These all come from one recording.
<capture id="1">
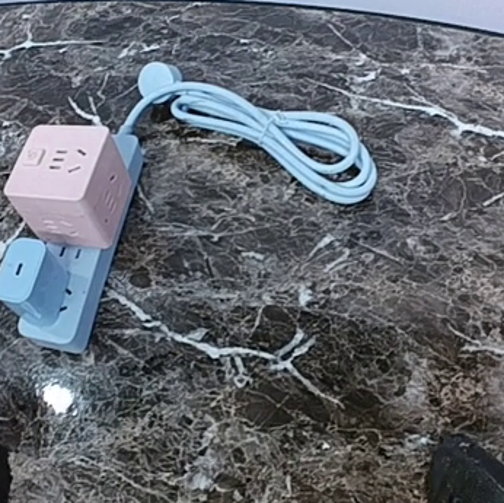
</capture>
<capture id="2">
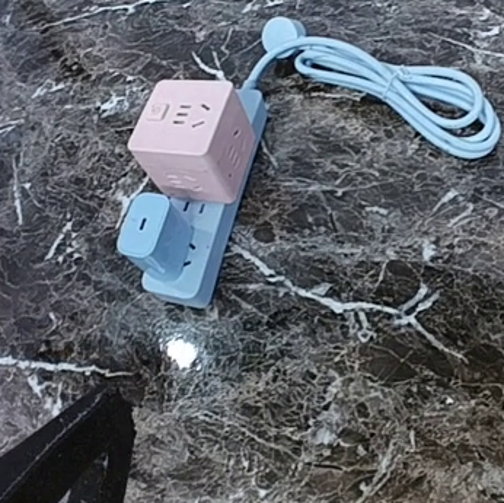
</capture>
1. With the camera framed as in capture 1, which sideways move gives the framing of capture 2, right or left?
Left.
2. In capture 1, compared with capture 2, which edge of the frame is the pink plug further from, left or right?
Right.
